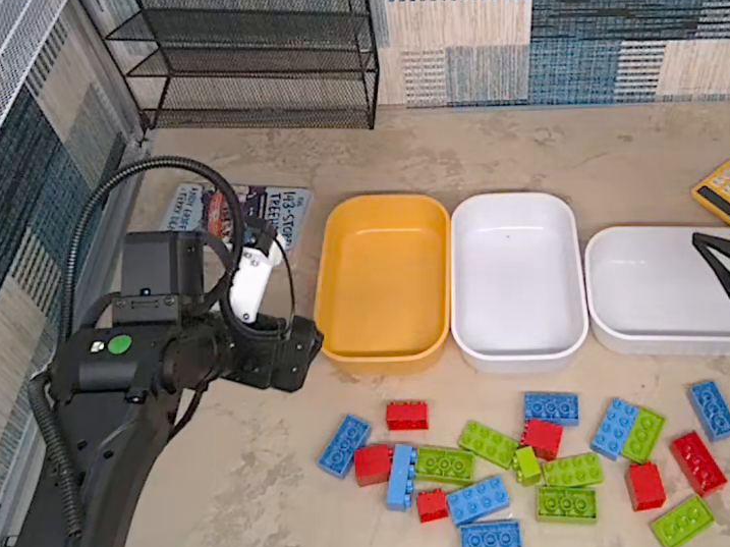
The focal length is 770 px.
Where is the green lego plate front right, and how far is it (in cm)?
(685, 522), 83.0 cm
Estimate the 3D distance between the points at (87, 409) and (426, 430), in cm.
46.4
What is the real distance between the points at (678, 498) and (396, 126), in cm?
67.4
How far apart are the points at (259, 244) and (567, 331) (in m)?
0.44
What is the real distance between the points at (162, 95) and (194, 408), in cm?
62.6
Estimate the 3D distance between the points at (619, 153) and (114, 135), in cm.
79.2
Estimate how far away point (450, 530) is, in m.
0.83
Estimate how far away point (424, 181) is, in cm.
115.2
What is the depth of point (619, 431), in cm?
88.4
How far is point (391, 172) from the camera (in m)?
1.16
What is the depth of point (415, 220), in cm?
102.3
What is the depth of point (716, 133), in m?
1.22
